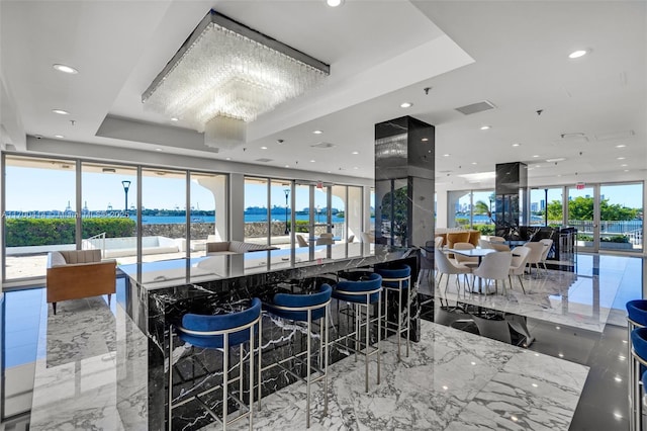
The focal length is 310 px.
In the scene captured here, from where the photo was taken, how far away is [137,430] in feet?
7.03

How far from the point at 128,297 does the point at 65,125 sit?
4254 millimetres

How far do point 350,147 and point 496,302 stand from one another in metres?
3.94

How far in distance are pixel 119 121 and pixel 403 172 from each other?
5.28 meters

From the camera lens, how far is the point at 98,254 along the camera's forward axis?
6074 millimetres

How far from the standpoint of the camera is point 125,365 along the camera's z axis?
2283 mm

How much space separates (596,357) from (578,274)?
5328 mm

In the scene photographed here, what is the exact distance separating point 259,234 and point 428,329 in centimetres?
651

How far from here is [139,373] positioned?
2016 millimetres

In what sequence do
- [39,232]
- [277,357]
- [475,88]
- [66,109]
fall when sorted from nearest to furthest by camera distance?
[277,357] → [475,88] → [66,109] → [39,232]

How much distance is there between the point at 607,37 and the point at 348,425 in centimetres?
356

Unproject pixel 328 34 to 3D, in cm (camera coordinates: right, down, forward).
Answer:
(4, -174, 294)

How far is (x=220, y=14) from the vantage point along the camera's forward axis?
2617mm

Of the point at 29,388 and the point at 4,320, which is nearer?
the point at 29,388

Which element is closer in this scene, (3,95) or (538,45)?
(538,45)

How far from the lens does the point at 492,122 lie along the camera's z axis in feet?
15.3

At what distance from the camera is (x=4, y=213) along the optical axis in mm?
5902

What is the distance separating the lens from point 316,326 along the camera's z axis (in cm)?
306

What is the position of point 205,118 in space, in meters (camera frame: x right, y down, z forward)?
(-1.63, -1.34, 4.23)

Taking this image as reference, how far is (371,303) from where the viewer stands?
2.89 metres

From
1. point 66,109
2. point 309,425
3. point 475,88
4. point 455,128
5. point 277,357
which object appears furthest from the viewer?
point 455,128

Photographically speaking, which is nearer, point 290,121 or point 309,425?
point 309,425

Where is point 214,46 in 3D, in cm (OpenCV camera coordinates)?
(-99, -154, 278)
